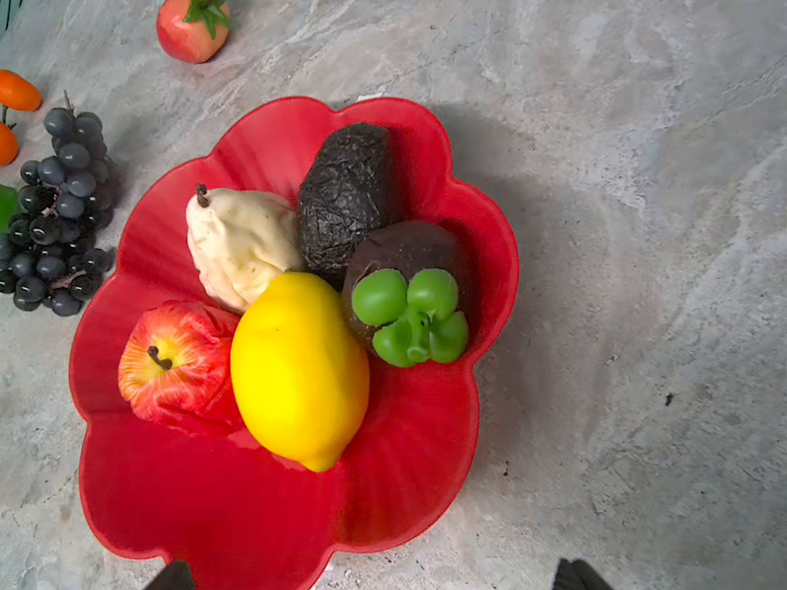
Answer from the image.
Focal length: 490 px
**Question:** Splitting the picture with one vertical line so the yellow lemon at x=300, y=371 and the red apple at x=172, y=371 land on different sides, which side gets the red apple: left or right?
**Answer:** left

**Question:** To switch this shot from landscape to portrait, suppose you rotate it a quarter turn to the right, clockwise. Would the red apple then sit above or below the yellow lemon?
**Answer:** above

